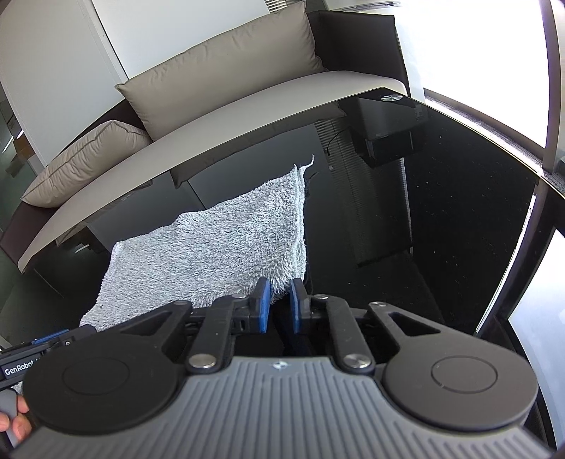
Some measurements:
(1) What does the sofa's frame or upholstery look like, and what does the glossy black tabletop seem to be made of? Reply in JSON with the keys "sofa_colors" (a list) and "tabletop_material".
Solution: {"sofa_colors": ["beige", "dark brown"], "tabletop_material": "glass"}
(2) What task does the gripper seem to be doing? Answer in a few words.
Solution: Folding or picking up a cloth
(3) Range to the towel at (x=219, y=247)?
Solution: The depth is 22.9 cm.
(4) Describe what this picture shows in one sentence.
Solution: A black gripper reaches toward a light grey towel lying on a shiny black table, with a beige sofa and cushions behind it.
